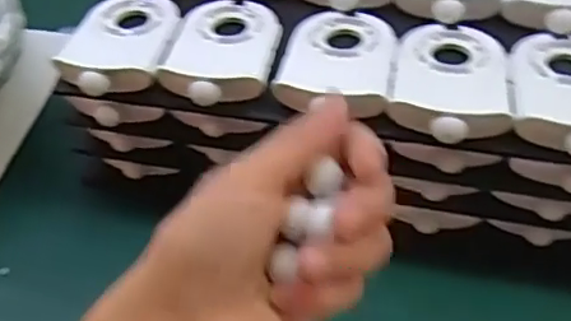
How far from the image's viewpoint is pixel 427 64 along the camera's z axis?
0.390 metres

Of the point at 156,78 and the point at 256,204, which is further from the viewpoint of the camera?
the point at 156,78

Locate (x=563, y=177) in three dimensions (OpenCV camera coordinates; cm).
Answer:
(13.6, 0.8, 36.4)

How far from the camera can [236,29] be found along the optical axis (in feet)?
1.366

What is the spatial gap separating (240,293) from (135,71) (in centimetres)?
16.4

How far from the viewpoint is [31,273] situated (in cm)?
42.5

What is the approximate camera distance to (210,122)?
391 millimetres

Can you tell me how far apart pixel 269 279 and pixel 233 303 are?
0.023m

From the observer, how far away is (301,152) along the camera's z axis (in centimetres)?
28.8

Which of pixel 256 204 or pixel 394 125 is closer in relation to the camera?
pixel 256 204

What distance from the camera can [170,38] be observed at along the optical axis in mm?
406

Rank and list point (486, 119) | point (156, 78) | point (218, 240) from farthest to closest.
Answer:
point (156, 78) > point (486, 119) > point (218, 240)

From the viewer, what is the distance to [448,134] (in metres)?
0.351

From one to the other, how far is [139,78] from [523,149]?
0.203 metres

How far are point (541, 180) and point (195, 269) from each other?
195mm

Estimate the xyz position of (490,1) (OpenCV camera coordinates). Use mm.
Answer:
(116, -90, 412)

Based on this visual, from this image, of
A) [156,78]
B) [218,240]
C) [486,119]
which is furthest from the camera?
[156,78]

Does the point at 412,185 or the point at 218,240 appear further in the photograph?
the point at 412,185

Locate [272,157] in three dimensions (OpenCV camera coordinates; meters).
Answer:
(-0.005, -0.001, 0.278)

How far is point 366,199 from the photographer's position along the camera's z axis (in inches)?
11.19

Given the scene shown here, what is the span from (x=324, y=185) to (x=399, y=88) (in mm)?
101

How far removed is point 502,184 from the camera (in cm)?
38.0

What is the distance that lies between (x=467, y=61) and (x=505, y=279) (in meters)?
0.126
